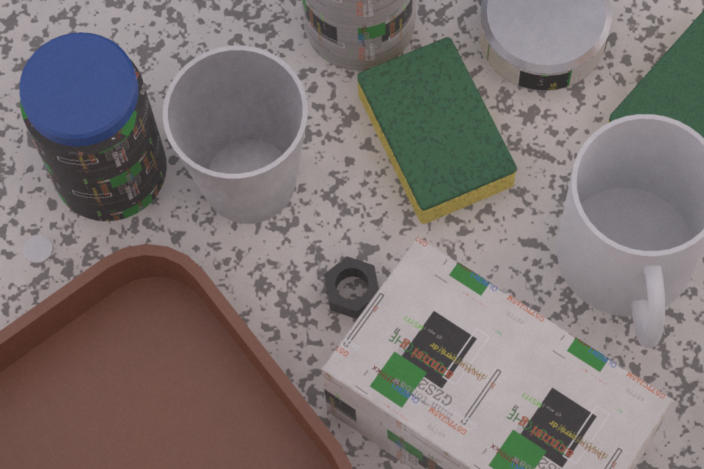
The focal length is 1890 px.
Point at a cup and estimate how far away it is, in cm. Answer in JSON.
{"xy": [238, 130], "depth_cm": 121.7}
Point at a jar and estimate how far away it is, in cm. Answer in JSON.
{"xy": [93, 126], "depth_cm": 109.1}
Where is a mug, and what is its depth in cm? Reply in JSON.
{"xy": [637, 210], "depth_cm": 120.5}
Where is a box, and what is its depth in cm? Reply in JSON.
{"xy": [482, 379], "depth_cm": 107.4}
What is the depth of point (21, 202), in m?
1.222
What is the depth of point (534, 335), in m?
1.082
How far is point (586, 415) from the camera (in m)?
1.065
